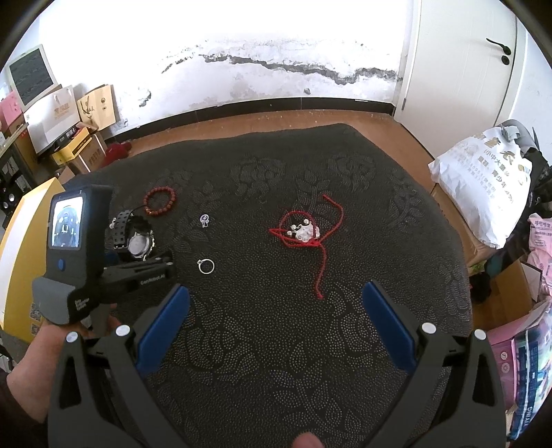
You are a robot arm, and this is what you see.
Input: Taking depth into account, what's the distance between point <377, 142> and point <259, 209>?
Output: about 48.2 inches
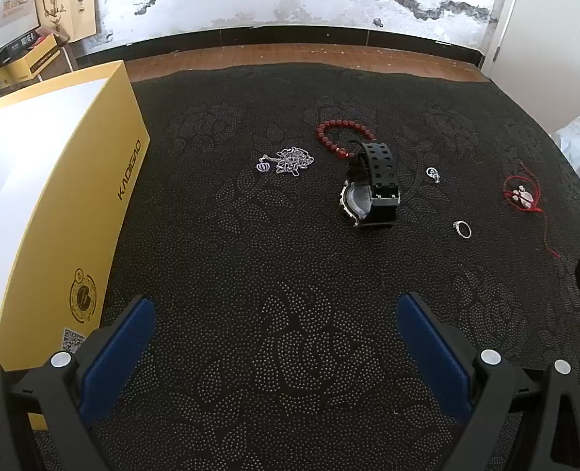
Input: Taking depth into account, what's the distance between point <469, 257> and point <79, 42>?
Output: about 75.5 inches
